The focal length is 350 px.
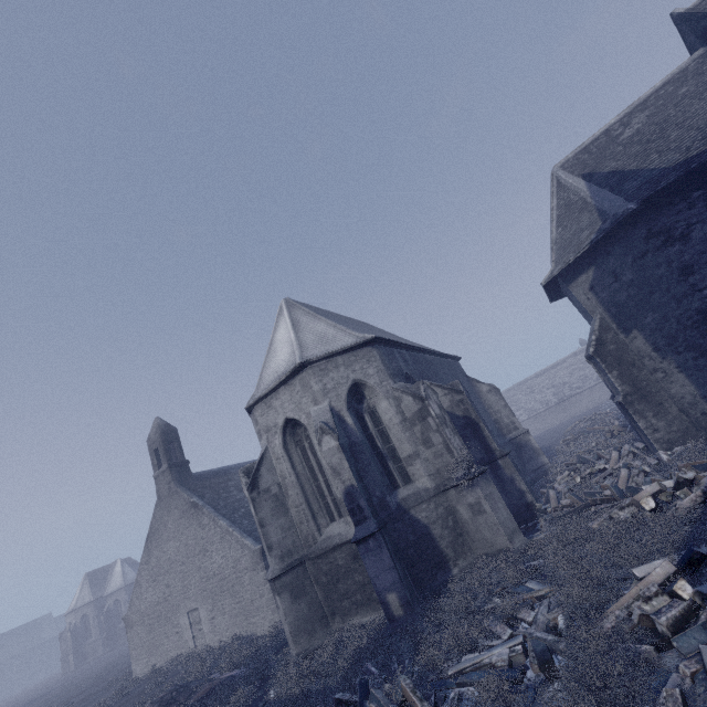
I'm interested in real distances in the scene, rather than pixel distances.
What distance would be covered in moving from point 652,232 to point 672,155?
8.42ft

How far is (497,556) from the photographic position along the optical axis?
928 cm

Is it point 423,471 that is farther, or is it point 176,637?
point 176,637

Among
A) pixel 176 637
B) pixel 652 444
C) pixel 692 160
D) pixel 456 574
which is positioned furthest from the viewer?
pixel 176 637

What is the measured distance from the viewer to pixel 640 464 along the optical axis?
413 inches

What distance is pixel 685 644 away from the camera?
394 centimetres

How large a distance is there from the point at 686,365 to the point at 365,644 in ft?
40.7

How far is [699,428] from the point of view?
11.4 meters

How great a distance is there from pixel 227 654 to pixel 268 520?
7.05 meters

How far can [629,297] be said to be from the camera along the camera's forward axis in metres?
12.1

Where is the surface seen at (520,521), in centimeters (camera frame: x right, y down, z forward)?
(552, 556, 1166)

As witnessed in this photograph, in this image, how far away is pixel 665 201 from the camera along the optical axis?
10836mm

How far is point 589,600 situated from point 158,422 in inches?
928

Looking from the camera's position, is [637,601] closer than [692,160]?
Yes

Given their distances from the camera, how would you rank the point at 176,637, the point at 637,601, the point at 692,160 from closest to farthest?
the point at 637,601, the point at 692,160, the point at 176,637

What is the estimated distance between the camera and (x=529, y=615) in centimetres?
614

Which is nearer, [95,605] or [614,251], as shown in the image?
[614,251]

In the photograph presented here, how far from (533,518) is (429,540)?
412cm

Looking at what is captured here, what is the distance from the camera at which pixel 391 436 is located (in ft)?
37.7

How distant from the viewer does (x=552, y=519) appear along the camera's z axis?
9.91 metres

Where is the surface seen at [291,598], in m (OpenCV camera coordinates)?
(-1.76, 6.92, 9.99)

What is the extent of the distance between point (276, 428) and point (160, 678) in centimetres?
1391

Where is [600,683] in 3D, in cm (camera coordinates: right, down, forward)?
(264, 352, 377)
